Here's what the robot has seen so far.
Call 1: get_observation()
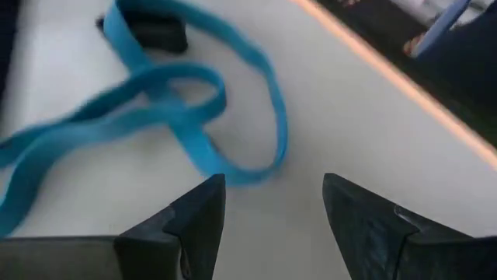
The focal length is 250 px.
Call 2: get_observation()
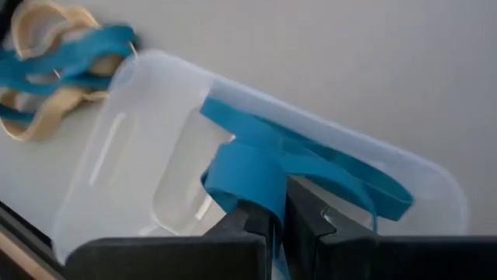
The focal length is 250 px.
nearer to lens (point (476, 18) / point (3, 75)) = point (476, 18)
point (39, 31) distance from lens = 24.8 cm
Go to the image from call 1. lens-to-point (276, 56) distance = 16.1 cm
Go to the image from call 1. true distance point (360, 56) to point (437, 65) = 4.9 cm
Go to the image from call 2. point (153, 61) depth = 23.2 cm
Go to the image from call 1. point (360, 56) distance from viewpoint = 16.2 cm
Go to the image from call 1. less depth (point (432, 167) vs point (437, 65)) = point (432, 167)
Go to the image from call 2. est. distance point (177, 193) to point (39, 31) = 21.4 cm
